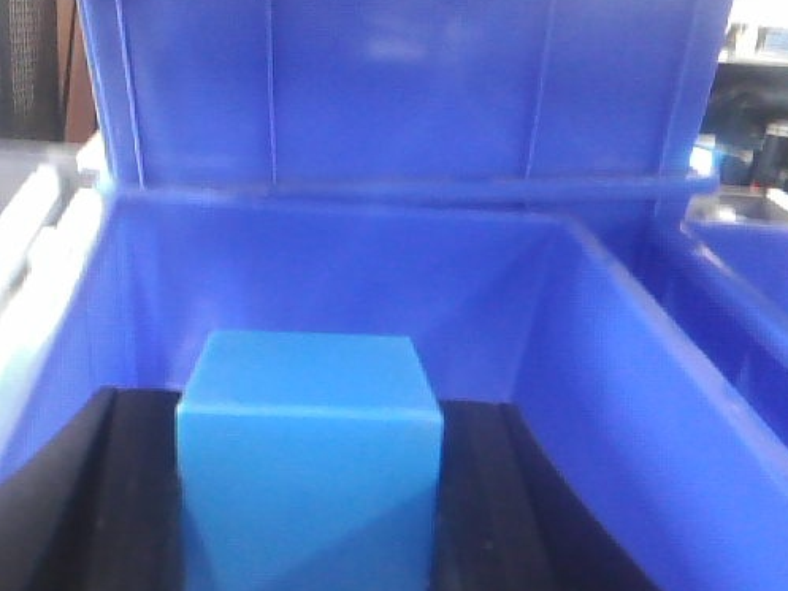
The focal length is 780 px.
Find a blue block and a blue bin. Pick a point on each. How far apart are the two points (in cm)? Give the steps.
Blue block: at (308, 433), depth: about 10.4 cm
Blue bin: at (297, 64), depth: about 55.2 cm
Gap across the image: about 17.4 cm
Depth gap = 55.2 - 10.4 = 44.8 cm
Distance = sqrt(gap across the image^2 + depth gap^2) = sqrt(17.4^2 + 44.8^2) = 48.1 cm
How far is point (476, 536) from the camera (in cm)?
8.6
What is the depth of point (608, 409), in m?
0.489
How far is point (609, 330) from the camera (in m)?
0.494
